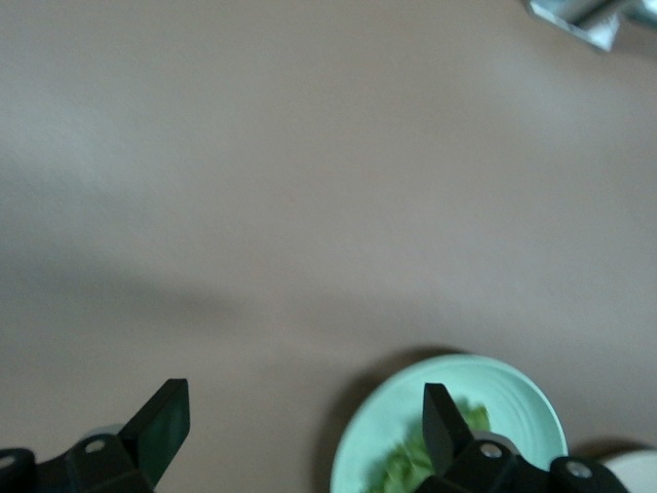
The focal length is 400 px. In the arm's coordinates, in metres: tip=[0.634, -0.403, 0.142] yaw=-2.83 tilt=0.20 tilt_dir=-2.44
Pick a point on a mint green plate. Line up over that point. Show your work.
Mint green plate: pixel (520, 413)
Spot straight below the gripper: (284, 330)
Error right in the picture ≈ 0.192 m
Error up in the picture ≈ -0.079 m
Picture right, in the arm's axes = (cos(yaw), sin(yaw)) = (cos(-2.83), sin(-2.83)) = (-0.952, -0.307)
Picture up, in the arm's axes = (-sin(yaw), cos(yaw)) = (0.307, -0.952)
Move = error right * picture right + error up * picture up = 0.192 * (-0.952, -0.307) + (-0.079) * (0.307, -0.952) = (-0.207, 0.016) m
Target = tip + move = (0.634, -0.403) + (-0.207, 0.016) = (0.427, -0.387) m
Length of the move = sqrt((-0.207)^2 + 0.016^2) = 0.208 m
Already lined up (within 0.02 m)? 0.208 >= 0.02, so no
